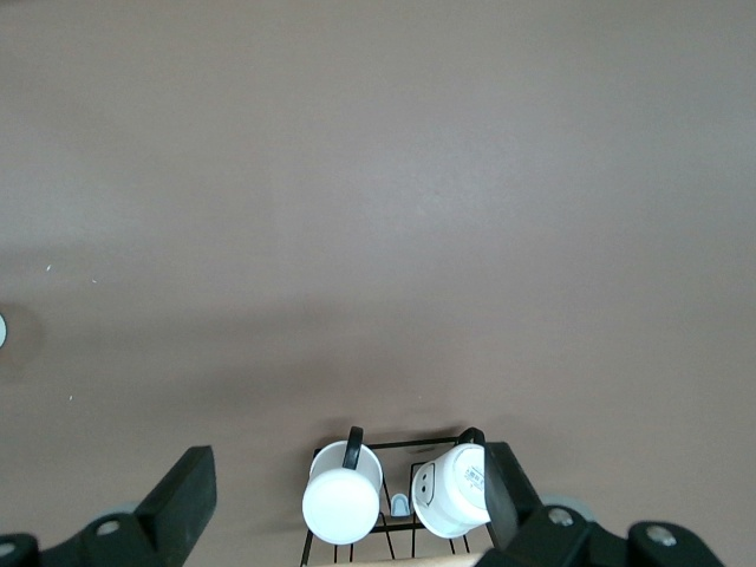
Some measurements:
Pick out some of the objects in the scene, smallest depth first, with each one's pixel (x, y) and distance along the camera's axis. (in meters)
1. white mug: [340, 500], 0.507 m
2. white mug: [448, 490], 0.508 m

